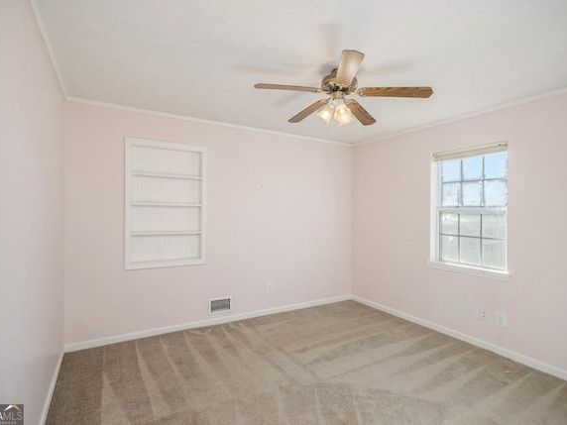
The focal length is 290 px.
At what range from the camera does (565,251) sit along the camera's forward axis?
2517 mm

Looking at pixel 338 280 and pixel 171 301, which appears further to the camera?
pixel 338 280

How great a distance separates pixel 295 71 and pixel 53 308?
267 cm

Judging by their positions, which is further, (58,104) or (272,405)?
(58,104)

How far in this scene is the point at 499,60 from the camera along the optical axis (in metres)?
2.08

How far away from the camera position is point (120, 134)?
3.03 m

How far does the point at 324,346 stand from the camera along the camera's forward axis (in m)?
3.02

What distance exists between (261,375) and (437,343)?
1.98 m

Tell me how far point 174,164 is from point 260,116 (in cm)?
116

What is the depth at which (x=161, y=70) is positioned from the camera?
88.8 inches

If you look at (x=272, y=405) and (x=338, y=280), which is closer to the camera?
(x=272, y=405)

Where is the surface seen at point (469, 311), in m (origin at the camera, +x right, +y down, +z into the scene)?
(2.03, 1.09, 3.18)

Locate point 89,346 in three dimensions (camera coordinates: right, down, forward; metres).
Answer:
(-1.96, 1.35, 2.87)

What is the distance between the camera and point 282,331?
11.1ft

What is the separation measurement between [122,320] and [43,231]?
5.08ft

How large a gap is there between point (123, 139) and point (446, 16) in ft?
9.85

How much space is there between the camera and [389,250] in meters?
4.09

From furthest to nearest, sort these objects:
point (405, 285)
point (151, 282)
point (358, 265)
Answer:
point (358, 265) → point (405, 285) → point (151, 282)

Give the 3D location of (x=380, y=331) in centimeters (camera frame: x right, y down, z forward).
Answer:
(115, 141, 343)

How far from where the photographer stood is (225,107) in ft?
9.95

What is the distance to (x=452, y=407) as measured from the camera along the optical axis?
210 cm

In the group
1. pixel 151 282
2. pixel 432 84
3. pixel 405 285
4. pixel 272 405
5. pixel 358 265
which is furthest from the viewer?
pixel 358 265

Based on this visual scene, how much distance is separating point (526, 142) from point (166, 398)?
384 centimetres
